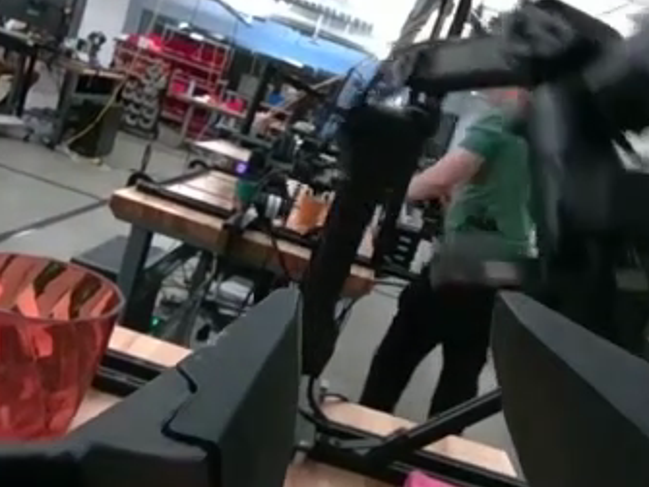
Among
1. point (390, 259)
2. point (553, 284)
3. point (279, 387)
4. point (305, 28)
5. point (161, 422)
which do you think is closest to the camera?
point (161, 422)

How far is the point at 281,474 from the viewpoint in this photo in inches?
3.57

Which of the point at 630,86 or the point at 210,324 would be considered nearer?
the point at 630,86

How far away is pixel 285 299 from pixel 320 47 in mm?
5521

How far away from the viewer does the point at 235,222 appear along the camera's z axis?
5.992 feet

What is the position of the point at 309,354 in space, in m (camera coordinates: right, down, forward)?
(-0.017, 0.128, 0.743)

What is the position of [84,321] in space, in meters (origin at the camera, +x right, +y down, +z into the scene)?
(-0.122, 0.039, 0.327)

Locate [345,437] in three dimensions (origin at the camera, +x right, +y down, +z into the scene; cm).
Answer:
(2.7, 24.0, 79.0)

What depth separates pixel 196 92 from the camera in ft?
18.319

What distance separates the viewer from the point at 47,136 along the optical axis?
222.54 inches

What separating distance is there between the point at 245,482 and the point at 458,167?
0.687 m

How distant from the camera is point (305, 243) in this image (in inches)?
73.75

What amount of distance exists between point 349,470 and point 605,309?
489 mm

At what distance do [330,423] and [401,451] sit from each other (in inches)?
3.74

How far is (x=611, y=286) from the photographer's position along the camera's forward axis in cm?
35.7

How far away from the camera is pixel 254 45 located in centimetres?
541.2

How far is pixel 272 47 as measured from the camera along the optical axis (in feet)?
17.703

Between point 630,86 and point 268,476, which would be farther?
point 630,86

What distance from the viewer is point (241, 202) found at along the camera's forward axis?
198.9 centimetres

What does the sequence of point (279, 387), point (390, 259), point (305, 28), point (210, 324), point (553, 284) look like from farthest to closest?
1. point (305, 28)
2. point (210, 324)
3. point (390, 259)
4. point (553, 284)
5. point (279, 387)

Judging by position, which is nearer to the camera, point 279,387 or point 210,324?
point 279,387

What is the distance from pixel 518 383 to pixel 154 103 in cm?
589.7
